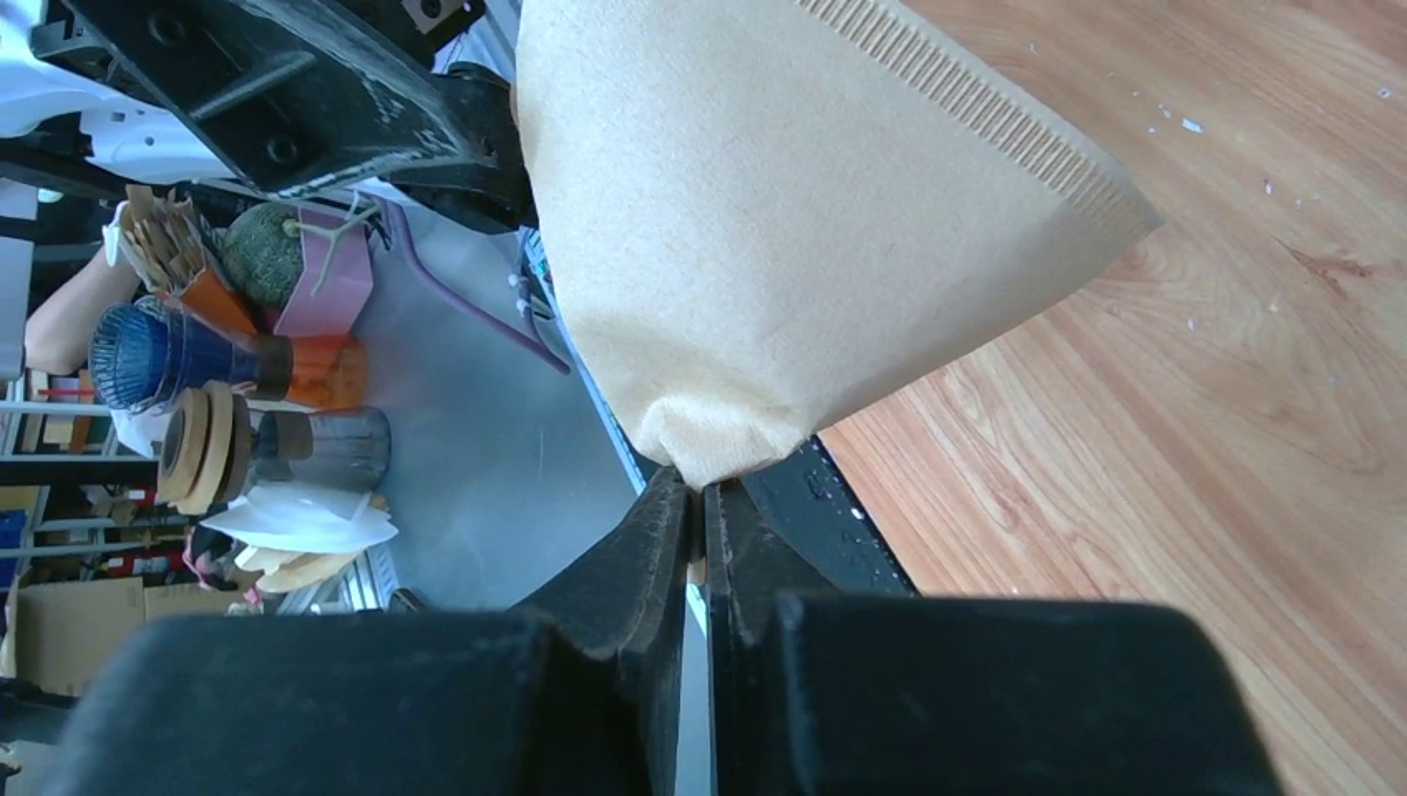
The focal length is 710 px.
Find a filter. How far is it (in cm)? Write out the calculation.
Location: (780, 216)
Edges: (556, 285), (967, 51)
Span in the image = √((967 − 556)² + (285 − 51)²) = 473 px
True span ≈ 7.9 cm
Depth = focal length × true span ÷ span in the image = 710 × 7.9 ÷ 473 = 11.9 cm
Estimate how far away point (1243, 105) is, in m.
0.266
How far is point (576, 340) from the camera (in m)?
0.140
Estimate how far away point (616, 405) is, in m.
0.144
